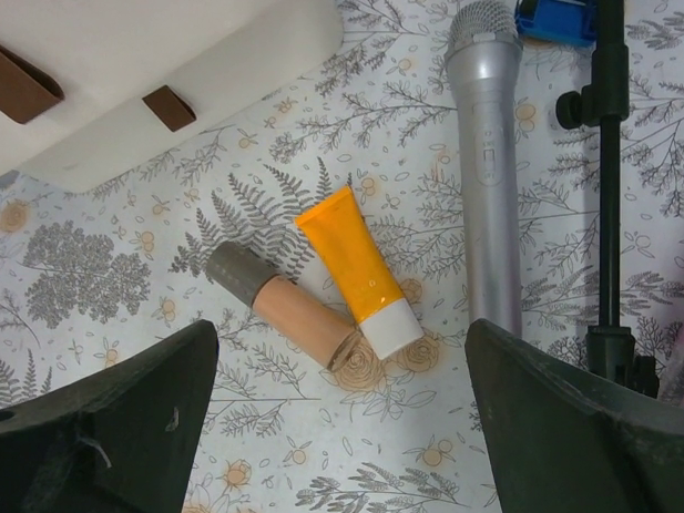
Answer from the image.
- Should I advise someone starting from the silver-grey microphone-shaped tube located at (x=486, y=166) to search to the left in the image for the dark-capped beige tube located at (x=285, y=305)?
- yes
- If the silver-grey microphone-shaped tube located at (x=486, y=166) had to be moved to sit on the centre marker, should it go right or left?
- left
